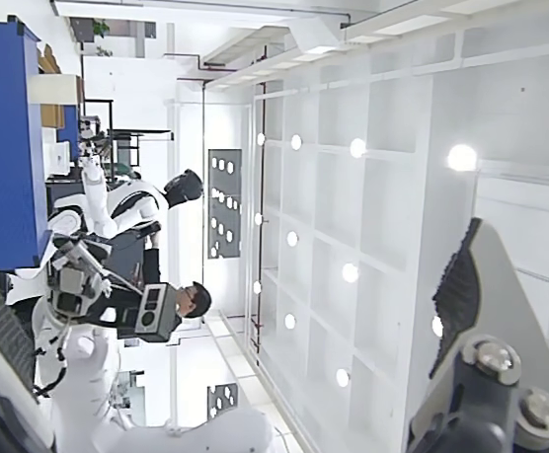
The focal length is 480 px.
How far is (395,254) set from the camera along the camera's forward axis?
846.5cm

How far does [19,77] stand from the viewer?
1.071 meters

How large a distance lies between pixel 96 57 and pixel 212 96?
241.6 cm

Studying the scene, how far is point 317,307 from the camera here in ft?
33.176

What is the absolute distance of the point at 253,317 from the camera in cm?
1072.6

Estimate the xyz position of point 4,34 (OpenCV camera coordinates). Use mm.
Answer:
(-637, -455, 1033)

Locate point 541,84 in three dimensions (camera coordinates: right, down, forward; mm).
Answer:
(3459, -1846, 6317)

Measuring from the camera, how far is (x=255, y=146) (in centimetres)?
1016.1

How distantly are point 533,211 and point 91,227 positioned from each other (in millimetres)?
5842

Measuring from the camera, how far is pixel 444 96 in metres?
7.439

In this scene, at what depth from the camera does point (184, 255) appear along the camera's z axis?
9838 mm

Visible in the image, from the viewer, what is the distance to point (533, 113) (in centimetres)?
643.0

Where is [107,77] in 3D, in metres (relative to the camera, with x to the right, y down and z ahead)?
(-3.160, -2.825, 8.591)

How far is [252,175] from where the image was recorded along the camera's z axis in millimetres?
10219
